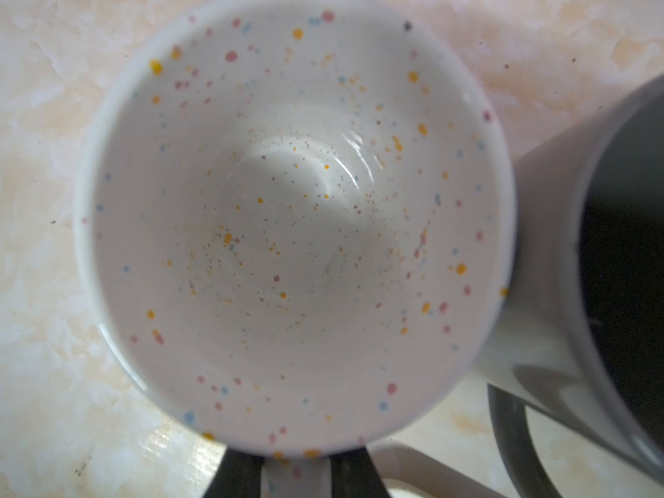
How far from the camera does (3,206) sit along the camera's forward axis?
156mm

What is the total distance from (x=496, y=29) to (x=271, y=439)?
0.24 m

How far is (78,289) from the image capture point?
0.513ft

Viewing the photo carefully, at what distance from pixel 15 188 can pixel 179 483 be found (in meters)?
0.19

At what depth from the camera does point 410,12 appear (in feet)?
0.61

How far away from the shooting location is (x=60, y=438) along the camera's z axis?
14.9cm

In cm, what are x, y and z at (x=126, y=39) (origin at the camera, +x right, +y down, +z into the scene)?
(-13.5, -13.0, 17.2)

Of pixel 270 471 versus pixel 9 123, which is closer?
pixel 270 471

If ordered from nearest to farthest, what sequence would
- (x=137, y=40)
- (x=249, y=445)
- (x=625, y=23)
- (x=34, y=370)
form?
(x=249, y=445), (x=34, y=370), (x=137, y=40), (x=625, y=23)

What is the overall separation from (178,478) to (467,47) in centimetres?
28.5

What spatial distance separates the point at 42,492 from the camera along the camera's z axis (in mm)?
146

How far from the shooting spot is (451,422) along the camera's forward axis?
166mm

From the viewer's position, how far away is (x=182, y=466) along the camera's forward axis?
153 millimetres

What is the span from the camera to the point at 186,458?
0.505 ft

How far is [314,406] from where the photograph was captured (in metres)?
0.07

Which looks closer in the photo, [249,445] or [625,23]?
[249,445]

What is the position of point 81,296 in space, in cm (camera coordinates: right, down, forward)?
(-14.8, 2.6, 15.6)

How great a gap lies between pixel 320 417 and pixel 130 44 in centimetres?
23.2

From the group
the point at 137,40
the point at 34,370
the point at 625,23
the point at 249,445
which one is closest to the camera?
the point at 249,445

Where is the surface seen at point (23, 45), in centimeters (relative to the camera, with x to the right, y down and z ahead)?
(-20.8, -12.9, 16.6)

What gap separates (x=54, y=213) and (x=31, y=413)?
10.8 cm

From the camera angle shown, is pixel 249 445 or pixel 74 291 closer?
pixel 249 445
